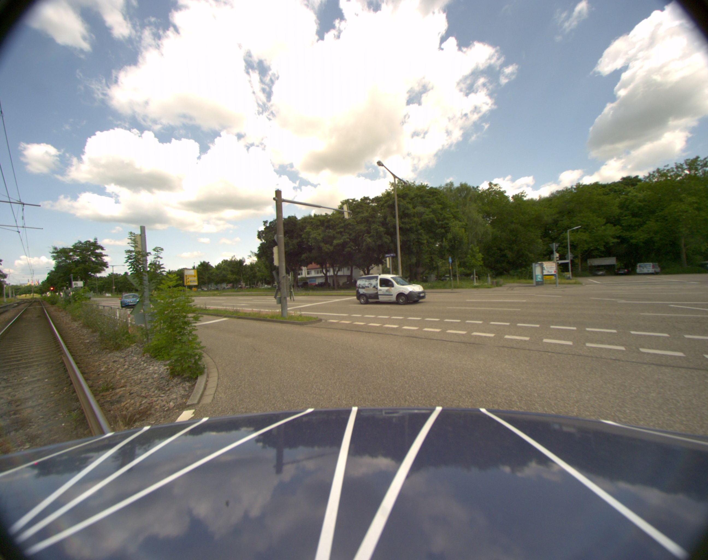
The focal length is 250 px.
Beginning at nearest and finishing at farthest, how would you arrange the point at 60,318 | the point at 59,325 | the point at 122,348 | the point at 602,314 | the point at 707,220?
the point at 122,348 → the point at 602,314 → the point at 59,325 → the point at 60,318 → the point at 707,220

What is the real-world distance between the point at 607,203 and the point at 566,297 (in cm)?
4730

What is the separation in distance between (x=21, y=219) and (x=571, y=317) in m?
29.1

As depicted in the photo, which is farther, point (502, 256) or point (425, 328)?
point (502, 256)

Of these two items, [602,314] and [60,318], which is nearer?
[602,314]

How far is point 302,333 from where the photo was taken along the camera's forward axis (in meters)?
8.51

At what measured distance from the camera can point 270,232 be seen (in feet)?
134

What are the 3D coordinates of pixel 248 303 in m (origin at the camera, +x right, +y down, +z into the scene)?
(-9.76, 1.87, 22.72)

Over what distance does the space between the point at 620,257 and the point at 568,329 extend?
64003 millimetres

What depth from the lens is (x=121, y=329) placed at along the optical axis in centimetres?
756

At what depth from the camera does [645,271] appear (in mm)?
41244

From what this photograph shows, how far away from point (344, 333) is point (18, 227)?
22.1 m

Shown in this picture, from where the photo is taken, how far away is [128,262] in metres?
6.31

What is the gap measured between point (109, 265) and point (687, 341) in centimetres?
7660

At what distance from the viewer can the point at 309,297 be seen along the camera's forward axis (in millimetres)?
25460

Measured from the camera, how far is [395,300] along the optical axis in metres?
14.4

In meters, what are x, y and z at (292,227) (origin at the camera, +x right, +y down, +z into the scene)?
(-10.37, -9.16, 41.12)

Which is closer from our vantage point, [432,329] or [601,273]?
[432,329]

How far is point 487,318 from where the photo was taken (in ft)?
29.0

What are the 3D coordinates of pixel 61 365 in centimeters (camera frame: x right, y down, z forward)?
(-760, 213, 643)

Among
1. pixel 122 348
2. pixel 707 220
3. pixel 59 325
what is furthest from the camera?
pixel 707 220

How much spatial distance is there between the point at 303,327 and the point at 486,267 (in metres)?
42.9

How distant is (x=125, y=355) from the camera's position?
6.90m
